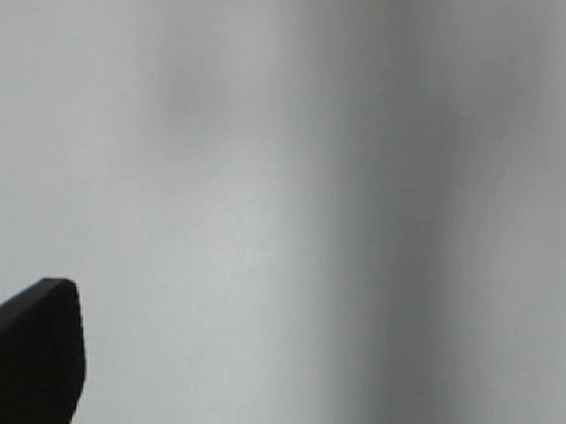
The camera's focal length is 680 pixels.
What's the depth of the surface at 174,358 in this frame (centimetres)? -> 31.2 centimetres
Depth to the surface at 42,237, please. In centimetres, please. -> 29.5 centimetres
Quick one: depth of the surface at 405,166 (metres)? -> 0.285 metres
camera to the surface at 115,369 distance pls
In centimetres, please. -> 31.4 centimetres
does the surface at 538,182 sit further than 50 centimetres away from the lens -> No
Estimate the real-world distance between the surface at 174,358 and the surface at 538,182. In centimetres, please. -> 17.6 centimetres
